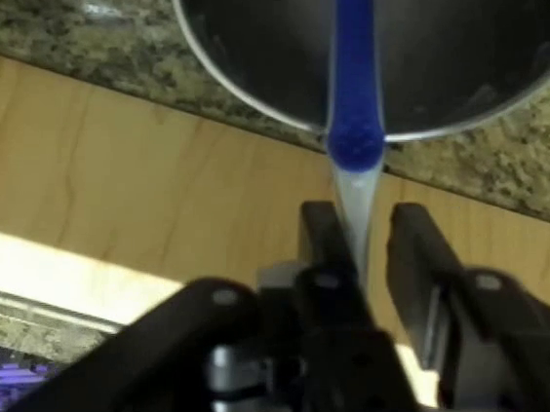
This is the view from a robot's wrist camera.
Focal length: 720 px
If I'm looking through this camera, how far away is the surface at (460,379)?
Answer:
13.4 cm.
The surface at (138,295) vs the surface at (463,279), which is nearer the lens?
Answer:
The surface at (463,279).
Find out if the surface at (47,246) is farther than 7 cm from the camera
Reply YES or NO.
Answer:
YES.
